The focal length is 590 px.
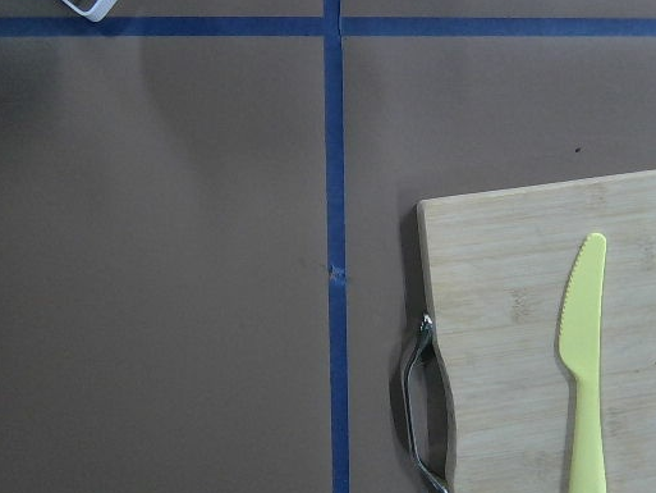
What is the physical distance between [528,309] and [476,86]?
0.419 ft

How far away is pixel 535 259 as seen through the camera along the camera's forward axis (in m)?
0.325

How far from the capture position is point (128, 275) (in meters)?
0.335

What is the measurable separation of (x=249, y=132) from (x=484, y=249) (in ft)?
0.471

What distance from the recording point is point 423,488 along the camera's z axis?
0.350 m

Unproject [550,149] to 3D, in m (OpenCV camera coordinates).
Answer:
(0.126, -0.055, 0.329)

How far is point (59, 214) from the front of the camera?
332 millimetres

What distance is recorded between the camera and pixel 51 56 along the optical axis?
32.2cm

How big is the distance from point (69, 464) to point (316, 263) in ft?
0.592

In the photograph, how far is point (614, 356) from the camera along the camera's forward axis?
0.332 meters

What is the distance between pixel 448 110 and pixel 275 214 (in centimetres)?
11.2

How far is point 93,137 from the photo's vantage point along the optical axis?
32.7cm

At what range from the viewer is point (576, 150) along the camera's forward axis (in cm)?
32.9

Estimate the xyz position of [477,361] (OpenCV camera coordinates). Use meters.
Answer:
(0.084, 0.065, 0.331)

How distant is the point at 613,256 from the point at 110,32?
300 millimetres

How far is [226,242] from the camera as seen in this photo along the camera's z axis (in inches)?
13.15

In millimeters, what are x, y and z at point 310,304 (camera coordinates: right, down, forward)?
(-10, 33, 338)

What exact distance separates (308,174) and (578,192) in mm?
149
